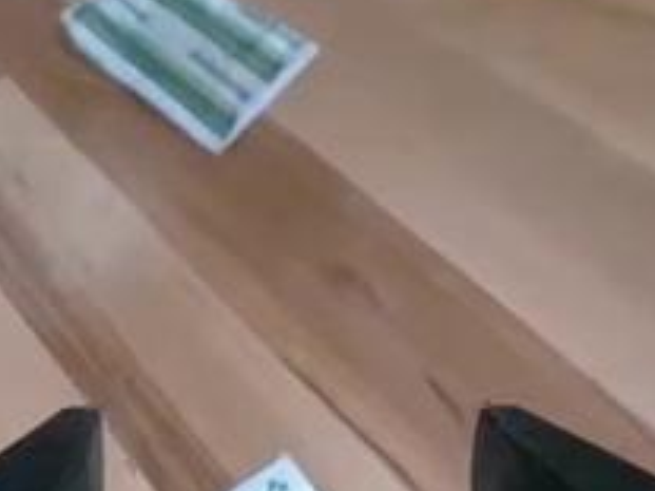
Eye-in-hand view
I'm wondering how far point 618,346 is from point 419,194. (Unit: inches) Format: JSON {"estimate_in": 2.4}
Tell me how far into the scene point 511,77 sits, measured from the camera. (Unit: inches) Format: JSON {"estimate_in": 10.2}
Report the depth value at point 507,147. (Unit: inches) Format: JSON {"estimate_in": 9.9}
Please report the distance between the lens and point 431,413. (Unit: inches) Format: JSON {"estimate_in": 9.0}
Point 397,204 vs point 618,346: how much deeper into the scene is the first in inches? Format: JSON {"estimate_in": 1.3}
